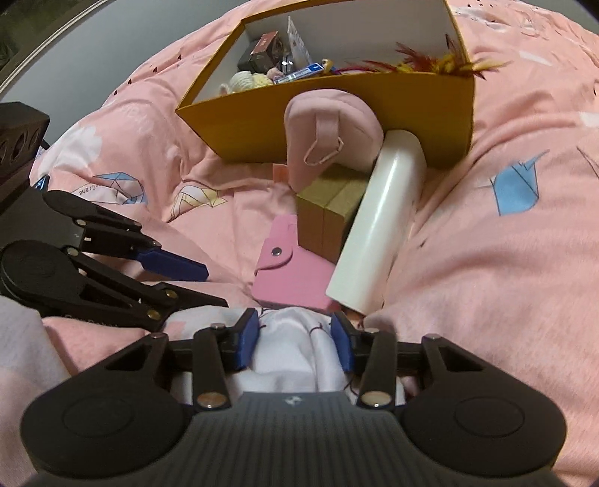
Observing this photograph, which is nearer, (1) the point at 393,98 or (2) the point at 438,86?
(2) the point at 438,86

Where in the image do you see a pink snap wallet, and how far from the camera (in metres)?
[288, 277], 0.243 metres

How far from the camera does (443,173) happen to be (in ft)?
0.801

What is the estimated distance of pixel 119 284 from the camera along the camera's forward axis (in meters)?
0.122

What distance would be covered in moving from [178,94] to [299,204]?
0.932ft

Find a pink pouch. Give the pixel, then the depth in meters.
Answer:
(337, 124), 0.190 meters

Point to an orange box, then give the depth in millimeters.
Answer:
(411,100), 187 millimeters

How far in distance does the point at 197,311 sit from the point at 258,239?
160 millimetres

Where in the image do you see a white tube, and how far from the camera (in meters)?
(378, 224), 0.205 meters

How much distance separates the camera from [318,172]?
247mm

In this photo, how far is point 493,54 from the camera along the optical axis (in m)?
0.265

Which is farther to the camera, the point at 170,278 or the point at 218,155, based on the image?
the point at 218,155

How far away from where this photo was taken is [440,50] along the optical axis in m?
0.286

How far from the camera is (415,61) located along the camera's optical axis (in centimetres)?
21.5

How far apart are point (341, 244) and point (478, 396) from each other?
0.591 feet

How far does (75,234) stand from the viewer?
0.438ft

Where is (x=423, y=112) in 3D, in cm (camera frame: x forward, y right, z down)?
(19.3, 10.5, -11.5)

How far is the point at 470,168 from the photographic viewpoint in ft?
0.656

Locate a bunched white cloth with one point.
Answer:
[292, 359]

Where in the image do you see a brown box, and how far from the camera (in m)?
(325, 209), 0.211 m

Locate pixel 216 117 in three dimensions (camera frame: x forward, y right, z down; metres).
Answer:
(0.272, -0.086, -0.146)

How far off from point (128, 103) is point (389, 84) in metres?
0.353

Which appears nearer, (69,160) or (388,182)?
(388,182)
